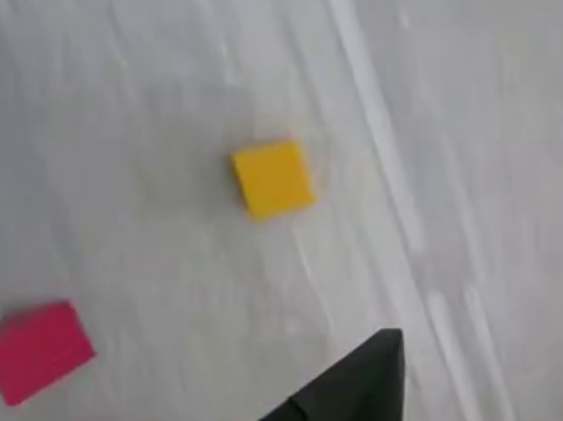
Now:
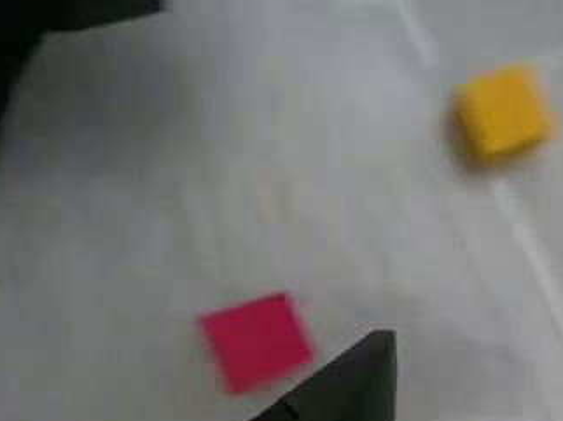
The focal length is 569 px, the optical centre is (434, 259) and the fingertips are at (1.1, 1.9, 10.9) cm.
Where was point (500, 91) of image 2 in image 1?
[273, 164]
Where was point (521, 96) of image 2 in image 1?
[293, 169]
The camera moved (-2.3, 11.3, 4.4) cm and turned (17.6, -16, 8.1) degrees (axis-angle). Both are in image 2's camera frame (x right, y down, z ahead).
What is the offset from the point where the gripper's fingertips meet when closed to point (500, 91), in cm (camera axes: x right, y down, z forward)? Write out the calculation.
Same point in image 1: (273, 164)
Lens distortion: small
Corrected for the turn = (273, 164) rotated by (-17.6, 16, -8.1) degrees = (438, 353)
Disparity in y = 353 − 91 = 262 px
Pixels from centre = 353 − 259 = 94 px
Depth = (focal length × move down − pixels from centre × move ahead) / disparity = (569 × 11.3 − 94 × 4.4) / 262 = (6429.7 − 413.6) / 262 = 6016.1 / 262 = 23.0 cm
Right of the camera = (x − centre x) × depth / focal length = (500 − 434) × 23.0 / 569 = 2.7 cm
Down from the camera = (y − centre y) × depth / focal length = (91 − 259) × 23.0 / 569 = -6.8 cm
From the fingertips = (right, down, depth) − fingertips = (2.7, -6.8, 23.0) − (1.1, 1.9, 10.9) = (1.6, -8.7, 12.1) cm
Between the fingers? no
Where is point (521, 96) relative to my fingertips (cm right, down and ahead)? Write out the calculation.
Same point in image 1: (293, 169)
Lens distortion: small
Corrected for the turn = (293, 169) rotated by (-17.6, 16, -8.1) degrees = (457, 355)
Disparity in y = 355 − 96 = 259 px
Pixels from centre = 355 − 259 = 96 px
Depth = (focal length × move down − pixels from centre × move ahead) / disparity = (569 × 11.3 − 96 × 4.4) / 259 = (6429.7 − 422.4) / 259 = 6007.3 / 259 = 23.2 cm
Right of the camera = (x − centre x) × depth / focal length = (521 − 434) × 23.2 / 569 = 3.5 cm
Down from the camera = (y − centre y) × depth / focal length = (96 − 259) × 23.2 / 569 = -6.6 cm
From the fingertips = (right, down, depth) − fingertips = (3.5, -6.6, 23.2) − (1.1, 1.9, 10.9) = (2.4, -8.5, 12.3) cm
Between the fingers? no
